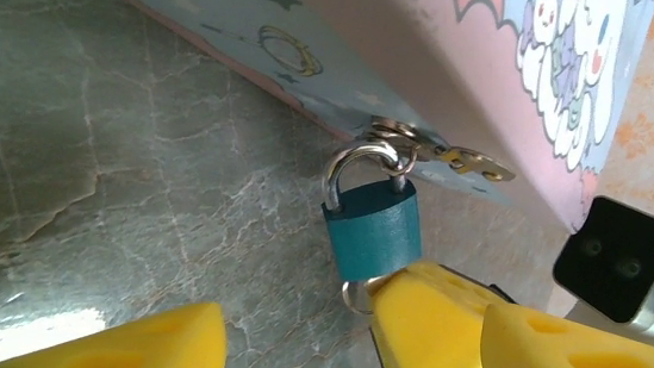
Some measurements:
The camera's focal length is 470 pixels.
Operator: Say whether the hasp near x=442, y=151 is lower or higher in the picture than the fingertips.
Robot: higher
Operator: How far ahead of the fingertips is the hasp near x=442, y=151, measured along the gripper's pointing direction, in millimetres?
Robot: about 28 mm
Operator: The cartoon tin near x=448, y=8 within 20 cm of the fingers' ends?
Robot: yes
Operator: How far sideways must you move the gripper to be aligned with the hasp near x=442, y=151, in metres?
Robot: 0.020 m right
